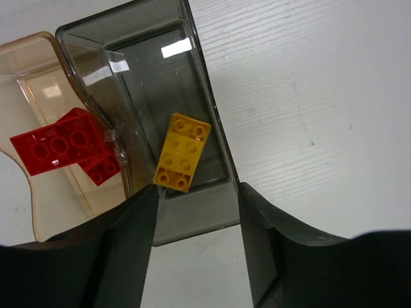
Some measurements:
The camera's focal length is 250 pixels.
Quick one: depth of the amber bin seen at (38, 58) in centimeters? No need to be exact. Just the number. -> 18
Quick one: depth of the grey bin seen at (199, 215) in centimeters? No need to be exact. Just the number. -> 21
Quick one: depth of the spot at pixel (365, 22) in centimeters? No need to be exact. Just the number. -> 21
